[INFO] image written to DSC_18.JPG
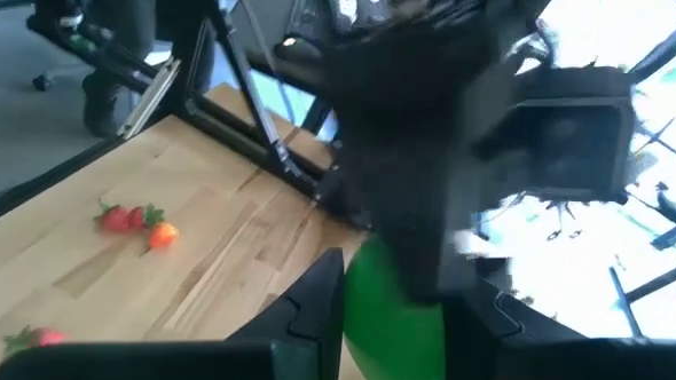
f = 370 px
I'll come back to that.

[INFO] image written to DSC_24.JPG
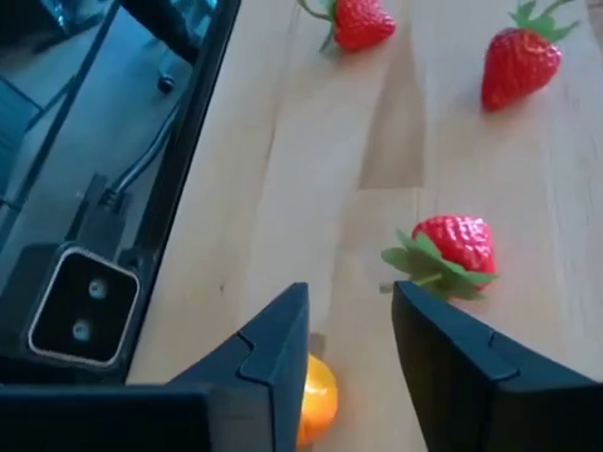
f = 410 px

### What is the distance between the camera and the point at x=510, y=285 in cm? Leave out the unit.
15.3

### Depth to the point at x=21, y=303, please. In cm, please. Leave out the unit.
15.7

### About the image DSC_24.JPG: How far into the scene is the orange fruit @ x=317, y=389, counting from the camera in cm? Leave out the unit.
14.0

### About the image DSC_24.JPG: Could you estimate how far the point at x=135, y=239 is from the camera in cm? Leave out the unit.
21.5

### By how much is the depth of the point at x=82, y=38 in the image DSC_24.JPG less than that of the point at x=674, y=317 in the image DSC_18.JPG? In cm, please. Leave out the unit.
75.4

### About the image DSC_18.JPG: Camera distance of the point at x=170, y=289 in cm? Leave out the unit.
46.7

